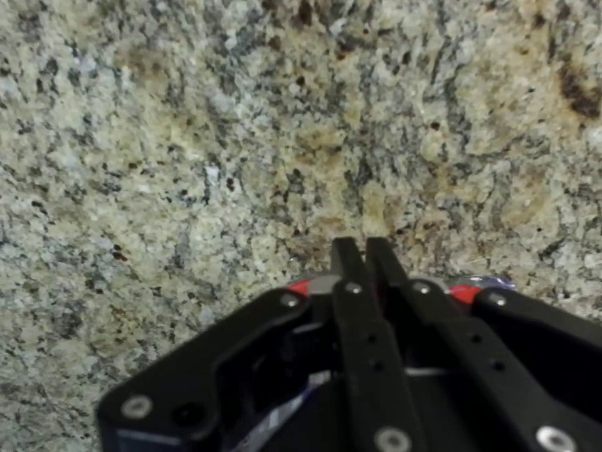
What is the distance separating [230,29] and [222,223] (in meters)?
0.094

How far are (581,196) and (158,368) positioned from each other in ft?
0.726

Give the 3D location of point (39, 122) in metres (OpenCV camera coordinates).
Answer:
(-0.128, -0.051, 0.220)

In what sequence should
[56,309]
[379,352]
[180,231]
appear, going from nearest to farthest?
[379,352] < [180,231] < [56,309]

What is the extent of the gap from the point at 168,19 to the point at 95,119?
0.197ft

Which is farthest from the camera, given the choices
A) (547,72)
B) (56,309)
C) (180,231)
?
(56,309)

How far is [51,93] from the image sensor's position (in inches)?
8.43

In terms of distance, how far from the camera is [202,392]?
90mm

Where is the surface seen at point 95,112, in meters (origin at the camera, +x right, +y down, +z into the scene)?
(-0.099, -0.055, 0.217)

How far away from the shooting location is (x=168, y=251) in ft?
0.812

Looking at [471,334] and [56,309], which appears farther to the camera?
[56,309]

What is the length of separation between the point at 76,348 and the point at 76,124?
5.47 inches

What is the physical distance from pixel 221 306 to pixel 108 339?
0.074m

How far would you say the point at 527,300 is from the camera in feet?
0.408

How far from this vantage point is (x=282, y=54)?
0.207 metres

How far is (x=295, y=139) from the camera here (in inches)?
8.74

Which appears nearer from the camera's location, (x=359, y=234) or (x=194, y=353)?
(x=194, y=353)

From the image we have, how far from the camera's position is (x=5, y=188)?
0.767ft

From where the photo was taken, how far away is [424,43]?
205mm

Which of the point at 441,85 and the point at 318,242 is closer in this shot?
the point at 441,85

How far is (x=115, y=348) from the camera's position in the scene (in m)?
0.275

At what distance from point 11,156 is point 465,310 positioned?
223 mm

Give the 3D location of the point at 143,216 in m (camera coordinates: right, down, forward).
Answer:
(-0.083, -0.005, 0.239)
